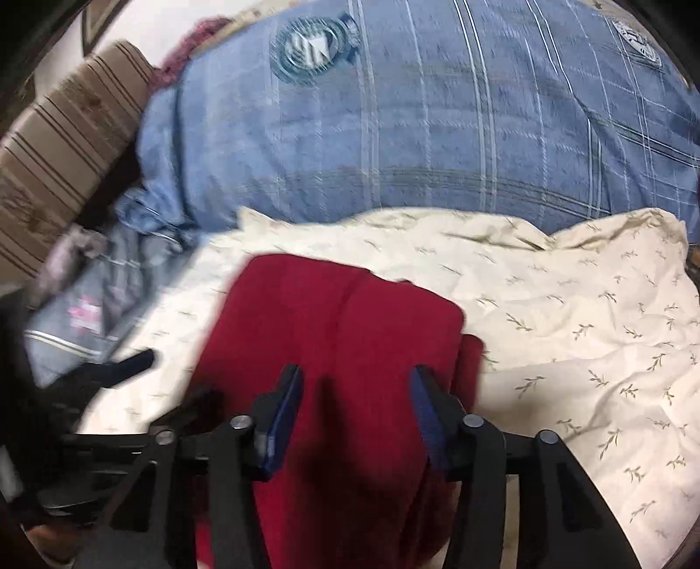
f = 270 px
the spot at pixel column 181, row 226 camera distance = 18.7 inches
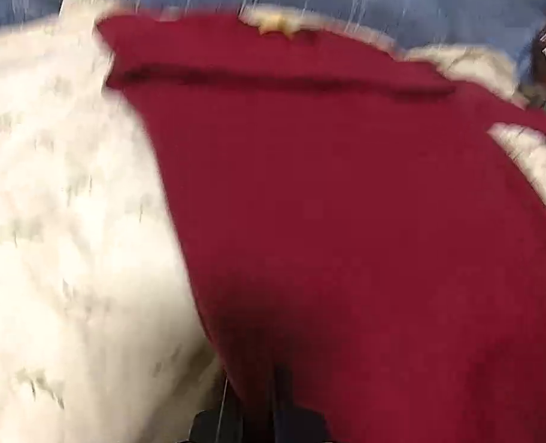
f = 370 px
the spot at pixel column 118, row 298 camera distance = 6.0 inches
